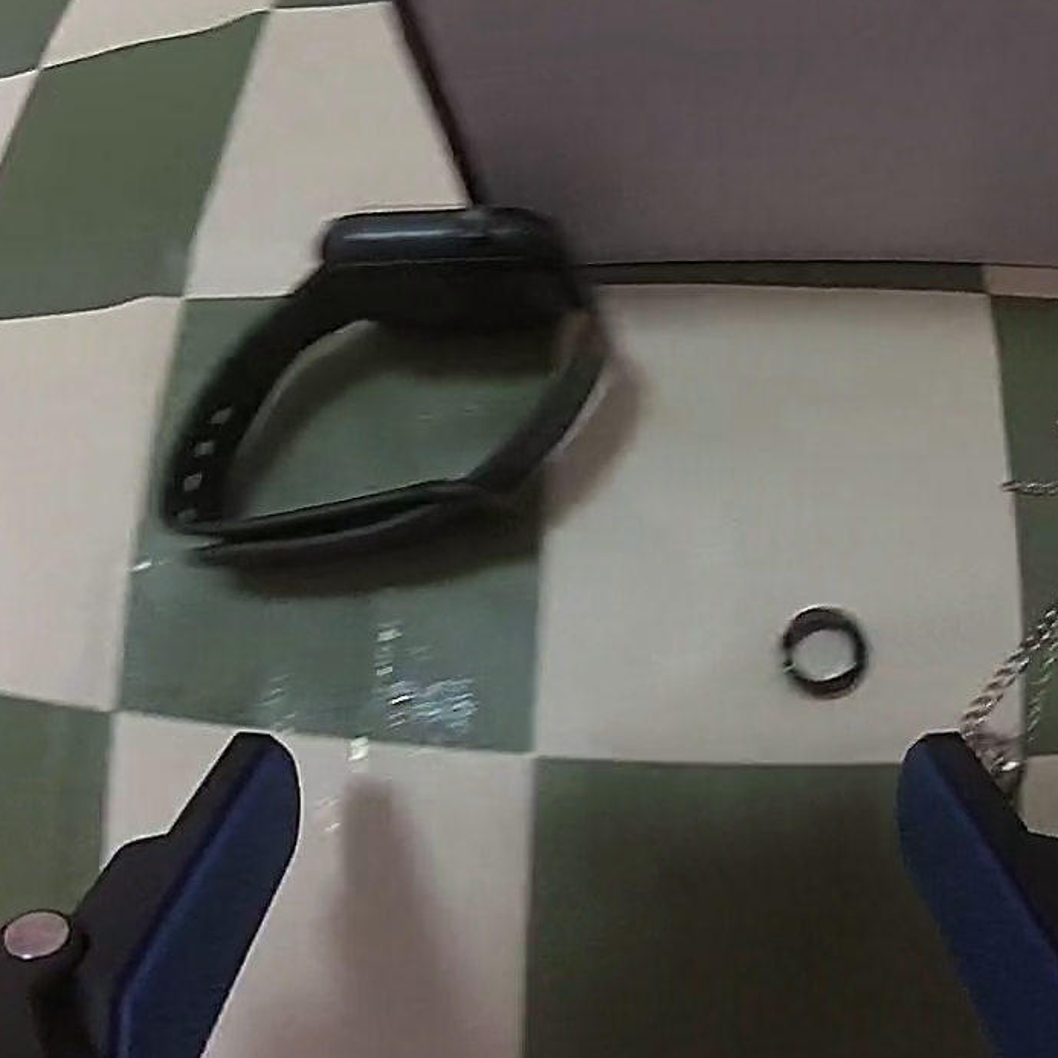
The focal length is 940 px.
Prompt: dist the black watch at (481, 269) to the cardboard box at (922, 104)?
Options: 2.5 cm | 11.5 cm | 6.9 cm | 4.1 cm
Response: 6.9 cm

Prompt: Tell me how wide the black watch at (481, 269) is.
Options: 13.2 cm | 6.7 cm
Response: 6.7 cm

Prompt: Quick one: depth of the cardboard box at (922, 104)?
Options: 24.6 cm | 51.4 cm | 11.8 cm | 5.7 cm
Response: 11.8 cm

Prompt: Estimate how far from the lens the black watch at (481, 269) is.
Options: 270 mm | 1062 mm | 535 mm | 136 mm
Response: 136 mm

